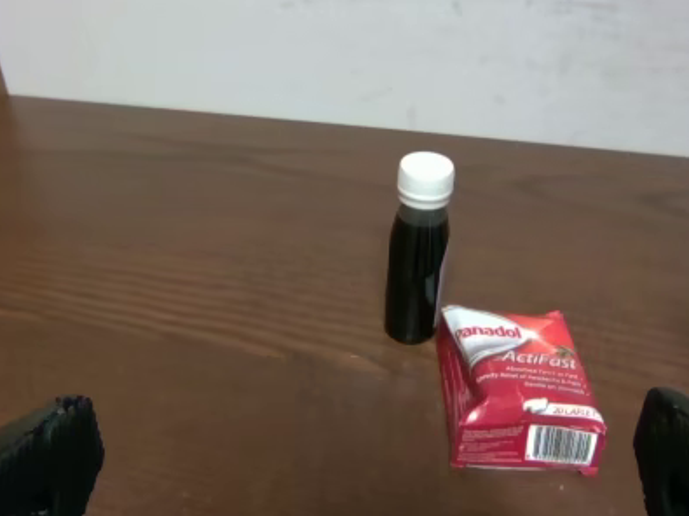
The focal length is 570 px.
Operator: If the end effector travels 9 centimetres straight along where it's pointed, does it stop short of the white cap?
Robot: Yes.
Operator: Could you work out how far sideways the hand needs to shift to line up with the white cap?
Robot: Best guess: 3.8 centimetres right.
